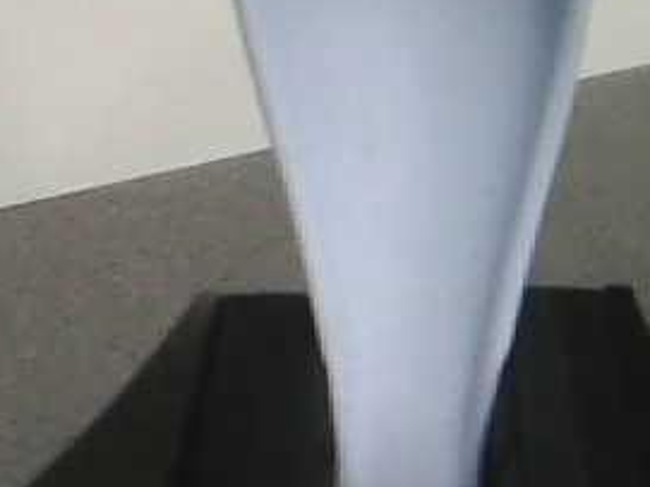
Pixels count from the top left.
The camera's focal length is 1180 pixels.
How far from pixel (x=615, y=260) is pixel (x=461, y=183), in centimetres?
about 54.9 centimetres
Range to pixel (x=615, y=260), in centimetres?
about 64.1 centimetres
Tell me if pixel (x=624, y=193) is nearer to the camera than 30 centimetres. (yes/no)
no
